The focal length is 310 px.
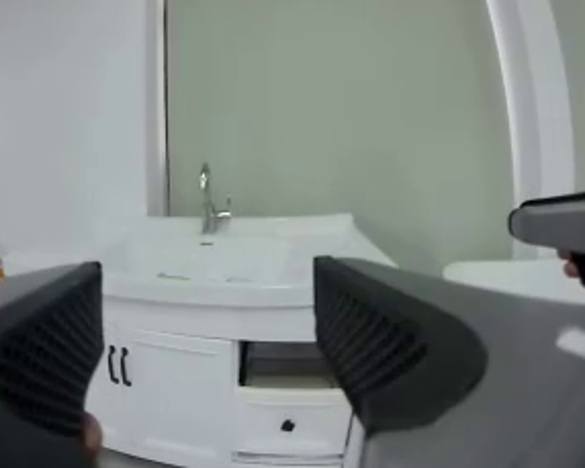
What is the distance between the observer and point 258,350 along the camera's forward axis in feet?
2.81

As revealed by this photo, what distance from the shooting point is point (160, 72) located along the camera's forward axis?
110.3 centimetres

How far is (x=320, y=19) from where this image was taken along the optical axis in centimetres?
108.8

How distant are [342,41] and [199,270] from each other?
1.05 m

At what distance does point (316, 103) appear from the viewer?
1186mm

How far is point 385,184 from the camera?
1.29m

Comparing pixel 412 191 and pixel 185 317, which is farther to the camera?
pixel 412 191

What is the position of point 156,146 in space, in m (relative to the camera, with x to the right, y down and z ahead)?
(-0.552, -0.338, 1.147)

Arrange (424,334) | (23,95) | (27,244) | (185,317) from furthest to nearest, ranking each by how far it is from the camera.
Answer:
(27,244), (23,95), (185,317), (424,334)

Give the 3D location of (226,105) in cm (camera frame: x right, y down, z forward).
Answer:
(-26.1, -51.9, 116.8)

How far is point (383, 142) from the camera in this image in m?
1.24

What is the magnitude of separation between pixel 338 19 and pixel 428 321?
1366 millimetres

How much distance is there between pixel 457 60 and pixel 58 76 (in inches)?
69.54

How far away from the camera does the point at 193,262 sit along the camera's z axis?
104.5cm

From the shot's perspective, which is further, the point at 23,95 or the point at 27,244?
the point at 27,244

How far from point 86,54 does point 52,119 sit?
0.34 meters

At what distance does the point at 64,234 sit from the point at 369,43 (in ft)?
5.10

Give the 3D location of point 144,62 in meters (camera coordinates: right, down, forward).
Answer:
(-0.561, -0.639, 0.957)

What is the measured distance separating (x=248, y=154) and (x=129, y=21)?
75.5 cm

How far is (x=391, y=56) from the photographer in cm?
114.9

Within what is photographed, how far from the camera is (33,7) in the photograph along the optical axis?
0.83m

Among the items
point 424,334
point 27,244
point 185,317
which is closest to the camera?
point 424,334

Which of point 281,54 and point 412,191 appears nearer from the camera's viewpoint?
point 281,54
